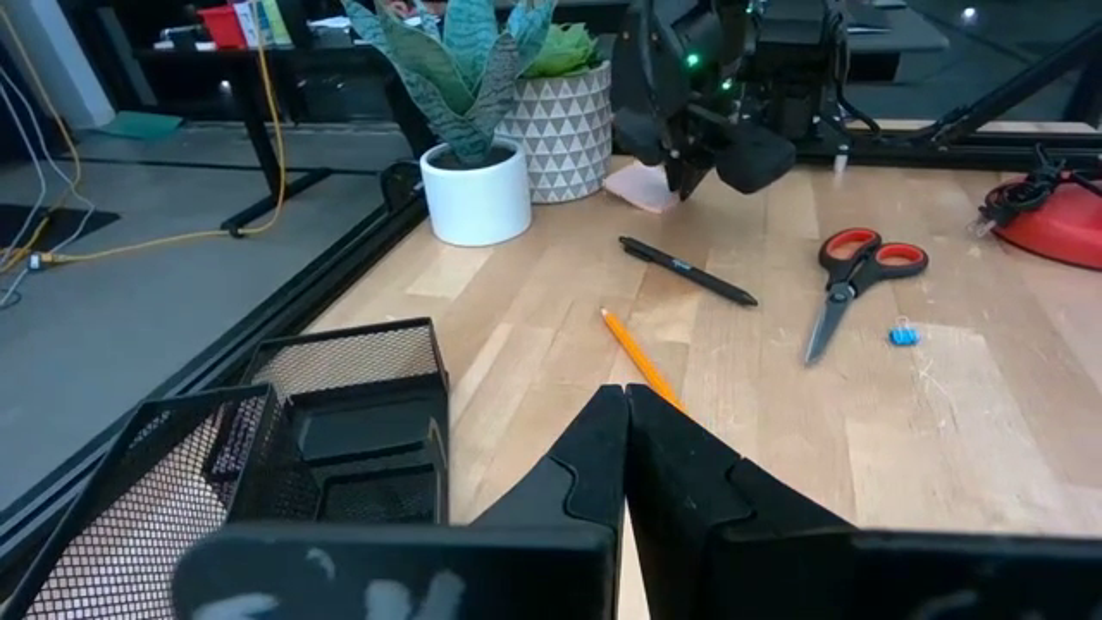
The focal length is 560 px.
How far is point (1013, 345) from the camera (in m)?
0.364
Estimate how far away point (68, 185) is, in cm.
326.4
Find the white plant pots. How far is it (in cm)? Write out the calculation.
Location: (477, 190)
Endpoints: (428, 202), (529, 182)
Apparent span = √((529 - 428)² + (202 - 182)²) = 103 px
Physical span ≈ 9.7 cm
Distance = focal length × physical span / apparent span = 560 × 9.7 / 103 = 52.7 cm
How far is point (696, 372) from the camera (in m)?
0.365
